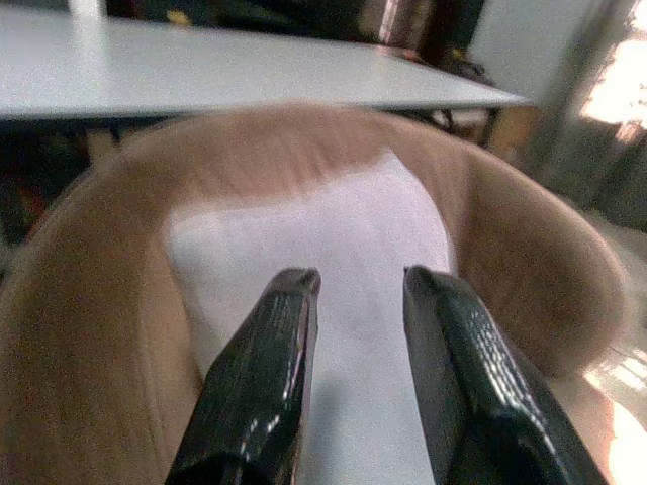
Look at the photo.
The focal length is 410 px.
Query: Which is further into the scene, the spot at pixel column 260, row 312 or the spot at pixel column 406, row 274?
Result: spot at pixel column 406, row 274
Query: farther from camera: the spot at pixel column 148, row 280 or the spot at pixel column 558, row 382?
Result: spot at pixel column 558, row 382
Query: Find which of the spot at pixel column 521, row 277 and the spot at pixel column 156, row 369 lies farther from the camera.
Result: spot at pixel column 521, row 277
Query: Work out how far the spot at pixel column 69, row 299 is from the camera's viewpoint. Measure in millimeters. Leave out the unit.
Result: 265
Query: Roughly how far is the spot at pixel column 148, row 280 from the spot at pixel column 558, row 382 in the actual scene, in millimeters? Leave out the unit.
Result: 650
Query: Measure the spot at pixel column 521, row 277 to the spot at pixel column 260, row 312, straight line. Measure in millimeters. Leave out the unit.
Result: 666
